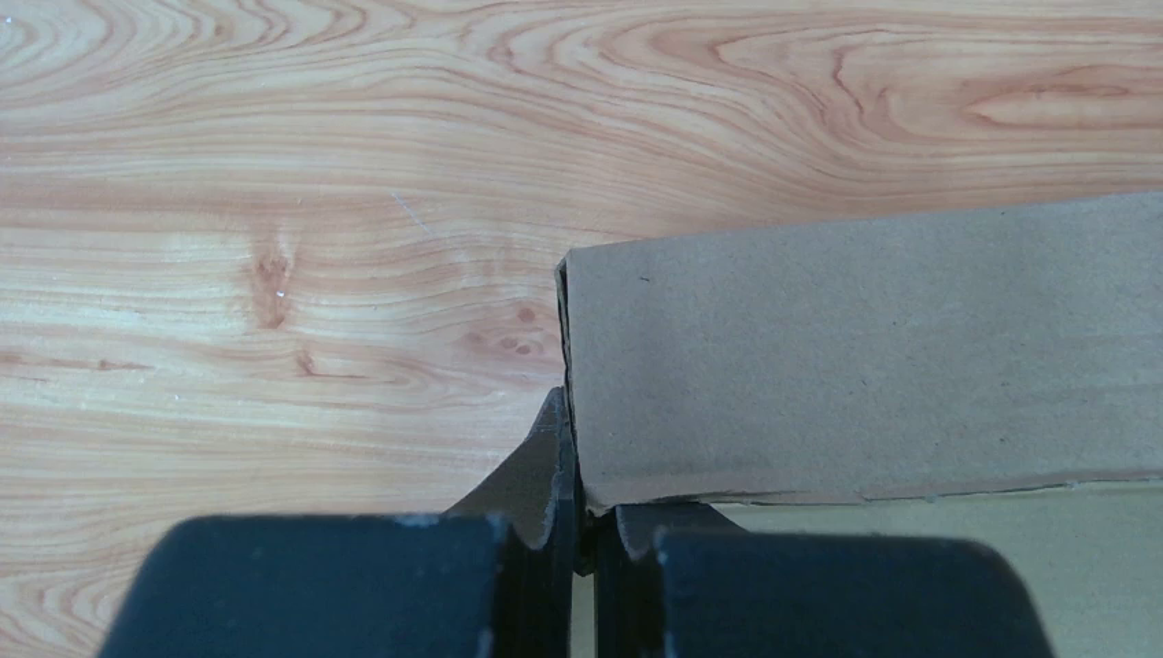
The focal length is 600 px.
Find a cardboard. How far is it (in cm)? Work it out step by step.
Position in the image: (898, 357)
Endpoints: (859, 222), (882, 498)
Apparent size = √((882 - 859)² + (498 - 222)²) = 277 px
Actual size ≈ 4.7 cm
Distance from the camera = focal length · actual size / apparent size = 600 · 4.7 / 277 = 10.2 cm
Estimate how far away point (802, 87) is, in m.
0.194
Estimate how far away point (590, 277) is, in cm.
10.6
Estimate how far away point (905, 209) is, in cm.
18.8
